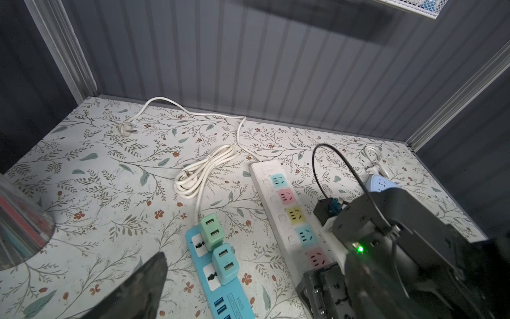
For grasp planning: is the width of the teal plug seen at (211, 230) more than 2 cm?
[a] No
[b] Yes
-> [b]
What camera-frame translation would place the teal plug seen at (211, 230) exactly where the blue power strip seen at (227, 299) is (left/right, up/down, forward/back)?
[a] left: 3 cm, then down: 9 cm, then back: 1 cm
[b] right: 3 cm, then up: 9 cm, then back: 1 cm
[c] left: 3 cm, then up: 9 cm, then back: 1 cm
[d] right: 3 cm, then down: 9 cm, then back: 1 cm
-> [d]
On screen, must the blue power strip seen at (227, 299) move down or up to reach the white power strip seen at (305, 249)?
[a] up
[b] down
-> [a]
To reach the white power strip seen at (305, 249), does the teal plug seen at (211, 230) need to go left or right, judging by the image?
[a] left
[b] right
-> [b]
